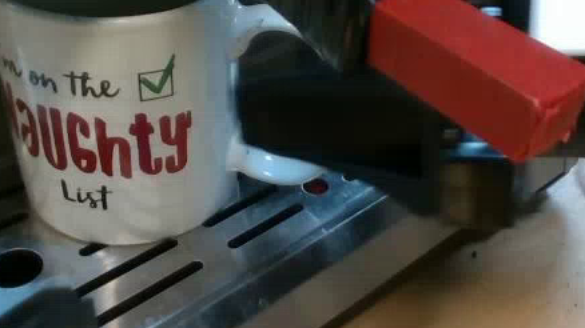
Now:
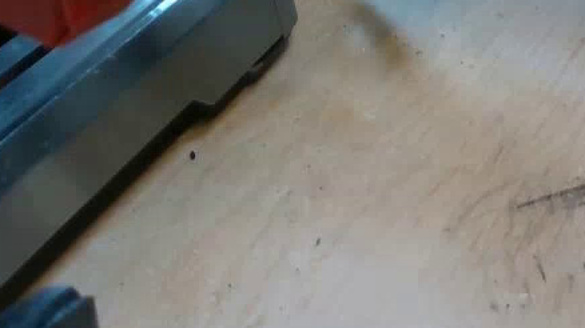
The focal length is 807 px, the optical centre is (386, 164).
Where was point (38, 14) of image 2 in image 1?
[514, 143]
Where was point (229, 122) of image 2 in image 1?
[506, 233]
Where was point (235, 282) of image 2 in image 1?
out of view
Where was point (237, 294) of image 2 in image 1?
out of view
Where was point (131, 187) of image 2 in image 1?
[423, 268]
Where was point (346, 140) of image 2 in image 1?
out of view
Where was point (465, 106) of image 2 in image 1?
out of view
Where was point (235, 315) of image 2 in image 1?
out of view
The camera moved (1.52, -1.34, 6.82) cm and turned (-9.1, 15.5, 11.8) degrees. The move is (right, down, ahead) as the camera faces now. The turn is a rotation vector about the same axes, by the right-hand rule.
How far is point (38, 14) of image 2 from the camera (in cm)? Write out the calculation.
Same point in image 1: (514, 143)
Lens distortion: small
Without the rotation = (514, 143) rotated by (9.1, -15.5, -11.8) degrees = (275, 10)
Shift in x = 275 − 38 = 237 px
Pixels from centre = 275 − 386 = -111 px
Depth = (focal length × move right − pixels from centre × move ahead) ÷ shift = (807 × 1.52 − (-111) × 6.82) ÷ 237 = (1226.64 − (-757.02)) ÷ 237 = 1983.66 ÷ 237 = 8.4 cm
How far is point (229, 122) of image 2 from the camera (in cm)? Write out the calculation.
Same point in image 1: (506, 233)
Lens distortion: small
Without the rotation = (506, 233) rotated by (9.1, -15.5, -11.8) degrees = (286, 101)
Shift in x = 286 − 229 = 57 px
Pixels from centre = 286 − 386 = -100 px
Depth = (focal length × move right − pixels from centre × move ahead) ÷ shift = (807 × 1.52 − (-100) × 6.82) ÷ 57 = (1226.64 − (-682)) ÷ 57 = 1908.64 ÷ 57 = 33.5 cm
